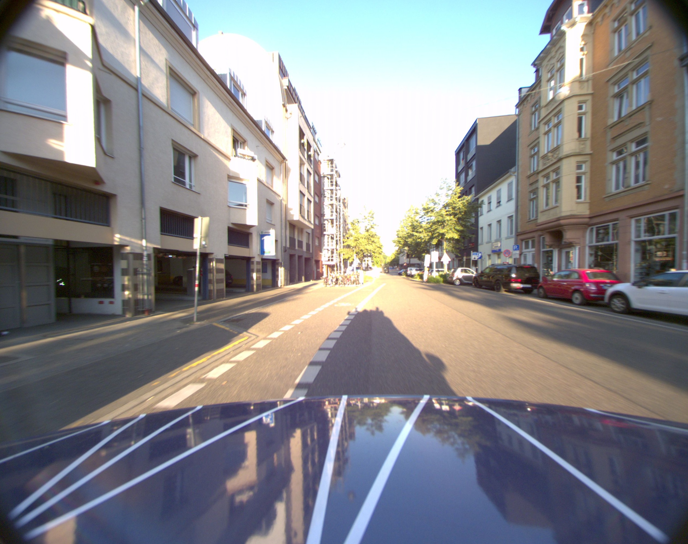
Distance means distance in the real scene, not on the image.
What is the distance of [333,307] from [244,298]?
6.05 metres

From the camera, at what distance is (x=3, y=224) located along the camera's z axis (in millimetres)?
5200

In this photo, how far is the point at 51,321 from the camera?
22.5 feet

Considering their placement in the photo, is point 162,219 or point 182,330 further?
point 162,219

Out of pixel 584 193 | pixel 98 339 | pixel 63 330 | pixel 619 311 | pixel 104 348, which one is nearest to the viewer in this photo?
pixel 104 348

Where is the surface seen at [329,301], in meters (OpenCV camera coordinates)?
(-0.82, 1.35, 12.29)

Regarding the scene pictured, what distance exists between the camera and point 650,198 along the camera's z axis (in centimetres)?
1089

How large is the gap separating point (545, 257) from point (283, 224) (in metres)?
20.7

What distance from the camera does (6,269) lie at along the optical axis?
6073 mm

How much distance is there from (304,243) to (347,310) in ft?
57.8

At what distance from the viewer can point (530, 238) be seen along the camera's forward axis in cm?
1970

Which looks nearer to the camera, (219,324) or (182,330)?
(182,330)

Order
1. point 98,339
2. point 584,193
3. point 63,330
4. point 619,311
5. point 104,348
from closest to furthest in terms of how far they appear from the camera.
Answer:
point 104,348
point 98,339
point 63,330
point 619,311
point 584,193

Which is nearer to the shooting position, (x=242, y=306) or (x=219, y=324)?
(x=219, y=324)

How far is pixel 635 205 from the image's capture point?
11490mm

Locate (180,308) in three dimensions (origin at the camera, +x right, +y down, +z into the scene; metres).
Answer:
(-6.75, 1.40, 9.90)

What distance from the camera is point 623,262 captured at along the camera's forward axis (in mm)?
12140

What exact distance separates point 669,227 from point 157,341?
19664 millimetres

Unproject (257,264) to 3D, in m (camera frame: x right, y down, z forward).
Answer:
(-5.73, -0.65, 15.73)

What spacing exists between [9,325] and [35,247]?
2084 mm

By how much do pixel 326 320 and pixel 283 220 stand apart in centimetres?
1447

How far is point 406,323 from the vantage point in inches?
295

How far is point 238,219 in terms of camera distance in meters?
13.1
